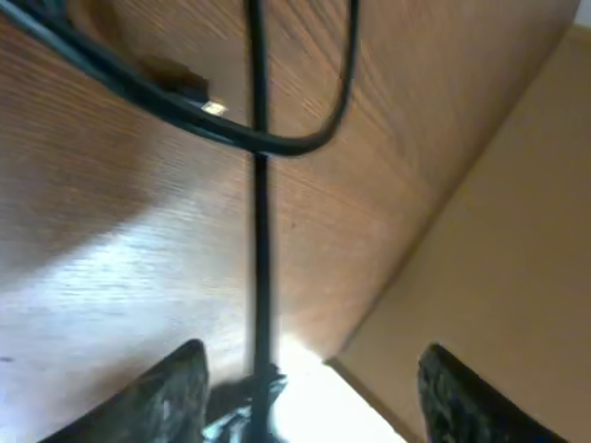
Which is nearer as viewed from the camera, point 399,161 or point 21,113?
point 21,113

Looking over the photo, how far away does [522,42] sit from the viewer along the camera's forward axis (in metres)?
0.543

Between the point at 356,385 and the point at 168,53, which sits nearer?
the point at 168,53

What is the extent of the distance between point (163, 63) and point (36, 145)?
0.058m

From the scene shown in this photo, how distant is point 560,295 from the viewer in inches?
27.00

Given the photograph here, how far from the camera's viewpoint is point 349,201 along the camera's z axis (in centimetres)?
39.8

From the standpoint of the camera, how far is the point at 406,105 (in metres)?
0.369

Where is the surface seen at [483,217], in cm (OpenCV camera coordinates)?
(37.1, -0.9, 76.3)

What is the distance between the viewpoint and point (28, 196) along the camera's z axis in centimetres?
16.1

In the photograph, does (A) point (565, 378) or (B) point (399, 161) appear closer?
(B) point (399, 161)

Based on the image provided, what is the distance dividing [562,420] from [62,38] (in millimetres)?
845

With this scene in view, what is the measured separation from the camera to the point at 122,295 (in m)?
0.233

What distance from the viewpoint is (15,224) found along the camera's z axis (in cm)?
16.4

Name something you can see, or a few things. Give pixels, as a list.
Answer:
- cable strand (257, 234)

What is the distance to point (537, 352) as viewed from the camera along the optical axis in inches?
26.98

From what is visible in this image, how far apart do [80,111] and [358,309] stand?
0.622m

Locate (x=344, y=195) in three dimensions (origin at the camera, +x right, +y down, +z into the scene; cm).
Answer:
(4.7, -2.5, 37.8)
